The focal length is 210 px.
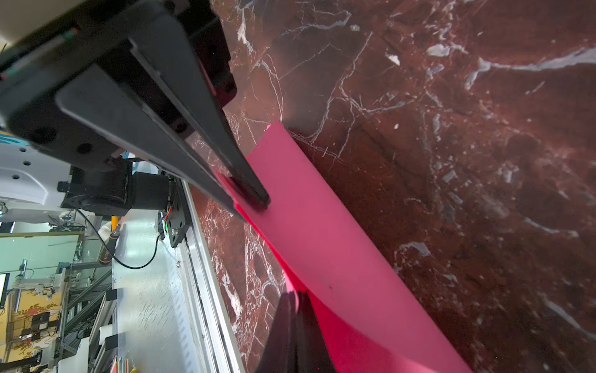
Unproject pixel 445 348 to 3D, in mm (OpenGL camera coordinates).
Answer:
(81, -81, -110)

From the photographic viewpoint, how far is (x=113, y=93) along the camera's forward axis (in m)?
0.078

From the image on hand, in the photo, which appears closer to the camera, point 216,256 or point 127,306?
point 216,256

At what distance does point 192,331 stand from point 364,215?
30.3 cm

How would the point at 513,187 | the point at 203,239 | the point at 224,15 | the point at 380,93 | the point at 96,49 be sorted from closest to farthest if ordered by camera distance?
the point at 96,49 → the point at 513,187 → the point at 380,93 → the point at 203,239 → the point at 224,15

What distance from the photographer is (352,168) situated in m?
0.164

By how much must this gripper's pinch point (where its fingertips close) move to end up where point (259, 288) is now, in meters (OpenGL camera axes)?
(-0.036, -0.052, -0.127)

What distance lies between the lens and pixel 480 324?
0.348 feet

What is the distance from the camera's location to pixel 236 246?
258 millimetres

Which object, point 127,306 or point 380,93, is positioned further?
point 127,306

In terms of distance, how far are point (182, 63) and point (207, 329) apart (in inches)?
12.12

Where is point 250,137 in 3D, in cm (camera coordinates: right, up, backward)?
(-5.2, 5.4, -26.2)

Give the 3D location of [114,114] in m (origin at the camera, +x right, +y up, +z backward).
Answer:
(-0.066, 0.024, -0.078)

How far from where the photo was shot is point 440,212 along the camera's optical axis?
122mm

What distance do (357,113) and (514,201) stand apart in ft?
0.342

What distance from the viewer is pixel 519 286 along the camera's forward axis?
0.324 ft

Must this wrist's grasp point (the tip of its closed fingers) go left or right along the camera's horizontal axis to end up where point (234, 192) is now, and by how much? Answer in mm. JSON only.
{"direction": "left", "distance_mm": 26}

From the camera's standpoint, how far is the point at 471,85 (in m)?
0.119

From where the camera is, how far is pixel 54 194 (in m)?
0.272

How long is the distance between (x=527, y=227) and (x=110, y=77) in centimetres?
19.5

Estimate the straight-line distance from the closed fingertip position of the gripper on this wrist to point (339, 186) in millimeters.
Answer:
96

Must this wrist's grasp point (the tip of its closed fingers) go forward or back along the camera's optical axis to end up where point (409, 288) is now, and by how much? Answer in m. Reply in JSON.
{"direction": "forward", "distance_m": 0.034}

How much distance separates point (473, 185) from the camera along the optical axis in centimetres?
11.4

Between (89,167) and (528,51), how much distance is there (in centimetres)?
23.4

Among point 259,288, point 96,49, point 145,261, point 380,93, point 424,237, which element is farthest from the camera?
point 145,261

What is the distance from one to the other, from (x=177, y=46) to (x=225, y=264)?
9.53 inches

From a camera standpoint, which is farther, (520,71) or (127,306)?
(127,306)
